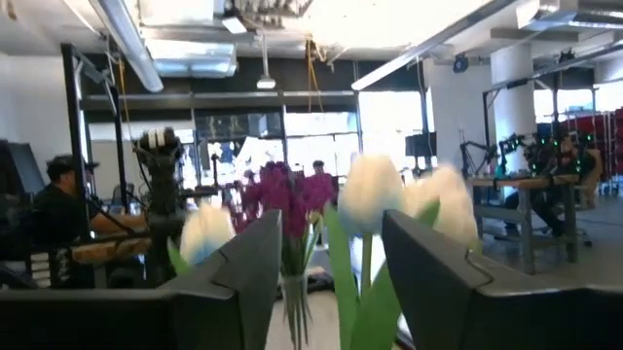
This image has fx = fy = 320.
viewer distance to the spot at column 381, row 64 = 513 centimetres
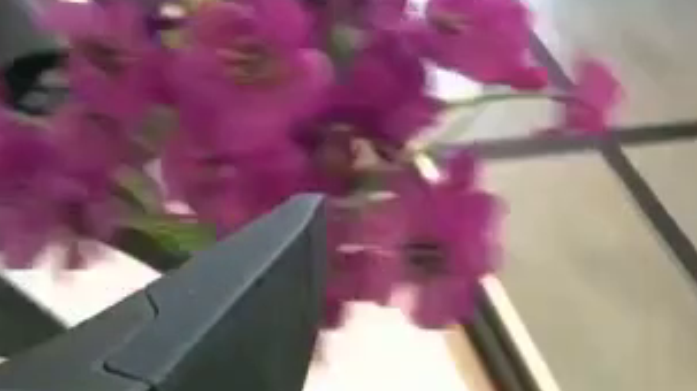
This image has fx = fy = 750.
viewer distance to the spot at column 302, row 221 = 9 centimetres
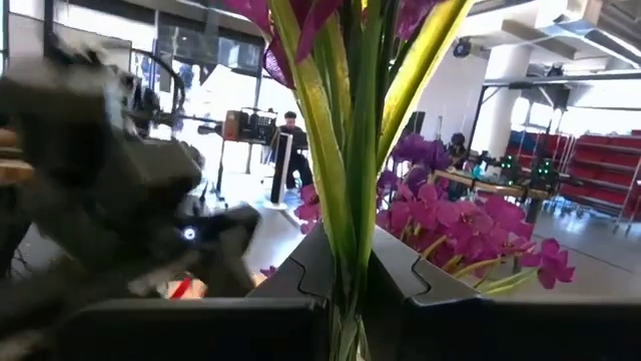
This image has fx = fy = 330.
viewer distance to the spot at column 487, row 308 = 4 centimetres
